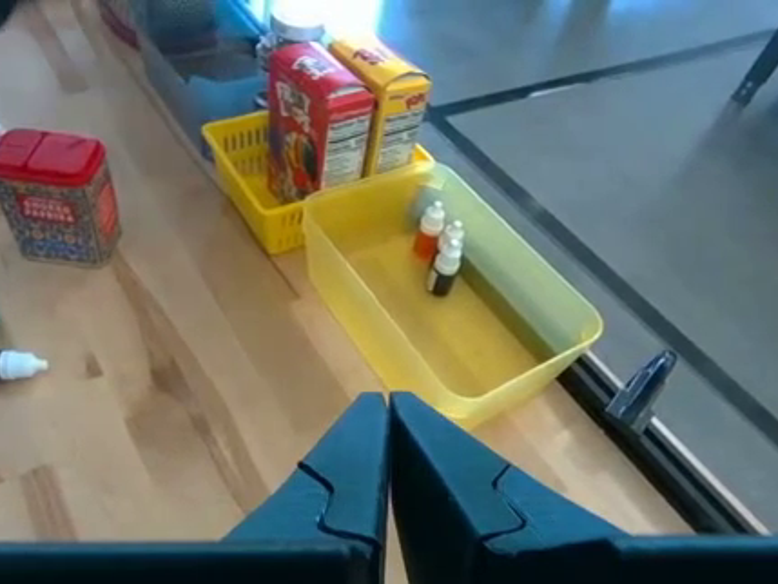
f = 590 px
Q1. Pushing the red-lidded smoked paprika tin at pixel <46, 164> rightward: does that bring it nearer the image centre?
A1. yes

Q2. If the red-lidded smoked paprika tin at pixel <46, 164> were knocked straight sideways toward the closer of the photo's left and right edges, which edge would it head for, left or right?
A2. left

